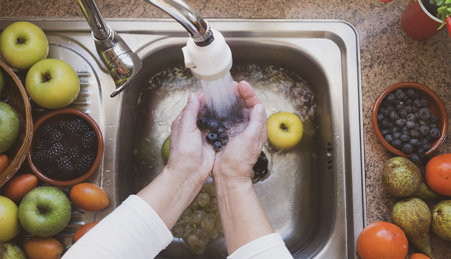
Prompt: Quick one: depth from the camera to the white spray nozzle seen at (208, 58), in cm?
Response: 38.8 centimetres

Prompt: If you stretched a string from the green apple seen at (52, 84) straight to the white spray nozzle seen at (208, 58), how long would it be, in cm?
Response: 28.2 centimetres

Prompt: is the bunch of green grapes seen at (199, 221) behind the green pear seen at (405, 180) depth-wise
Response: yes

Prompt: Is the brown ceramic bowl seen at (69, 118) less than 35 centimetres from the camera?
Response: no

